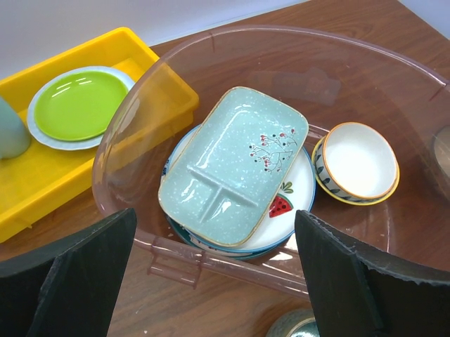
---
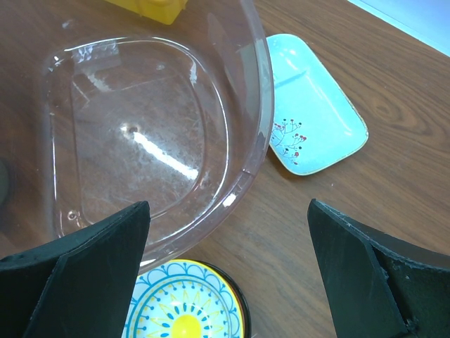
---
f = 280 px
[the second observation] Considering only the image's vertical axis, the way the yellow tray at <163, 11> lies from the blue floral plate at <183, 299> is up.
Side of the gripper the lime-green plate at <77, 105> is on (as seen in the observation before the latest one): left
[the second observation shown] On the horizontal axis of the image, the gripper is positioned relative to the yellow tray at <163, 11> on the right.
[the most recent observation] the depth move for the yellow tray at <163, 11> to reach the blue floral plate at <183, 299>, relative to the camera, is closer
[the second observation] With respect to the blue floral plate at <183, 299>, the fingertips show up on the right side of the frame.
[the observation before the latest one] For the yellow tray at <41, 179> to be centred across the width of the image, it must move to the right.
